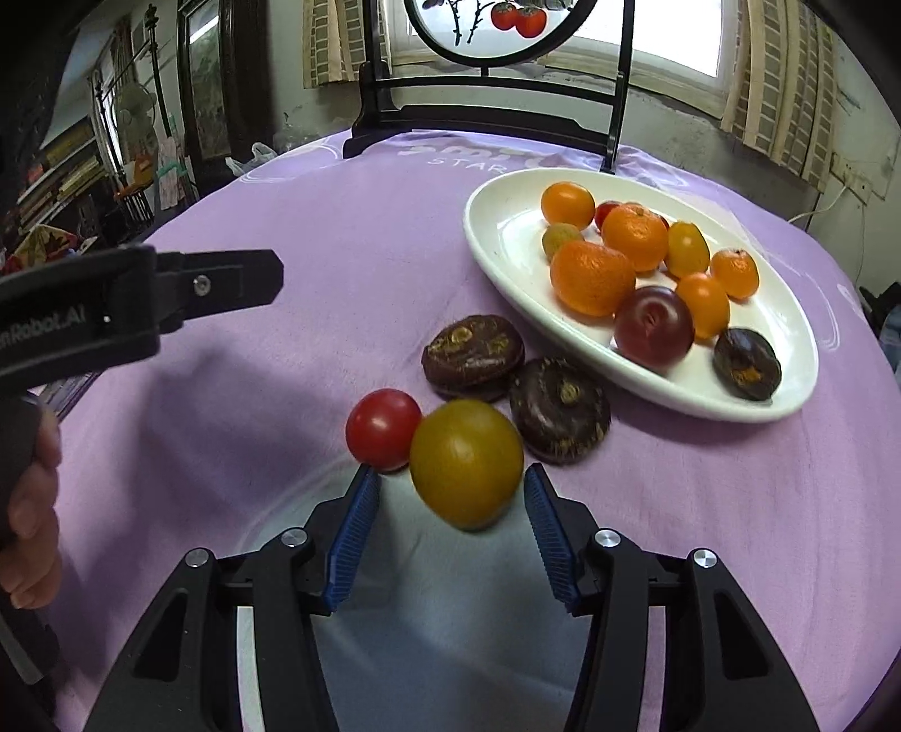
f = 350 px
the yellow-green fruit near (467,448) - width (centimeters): 3.7
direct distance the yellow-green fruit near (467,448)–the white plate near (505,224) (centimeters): 17.3
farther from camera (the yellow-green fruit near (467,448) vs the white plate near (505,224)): white plate
